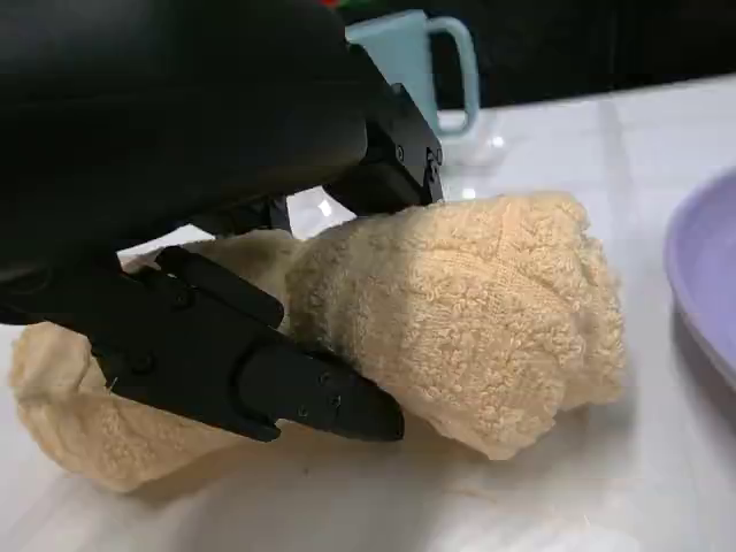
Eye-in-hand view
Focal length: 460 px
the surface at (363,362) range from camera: 10.9 centimeters.
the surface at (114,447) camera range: 12.3 centimeters.
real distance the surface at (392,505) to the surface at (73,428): 9.0 centimeters.
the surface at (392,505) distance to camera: 12.2 centimeters.
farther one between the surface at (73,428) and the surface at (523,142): The surface at (523,142).
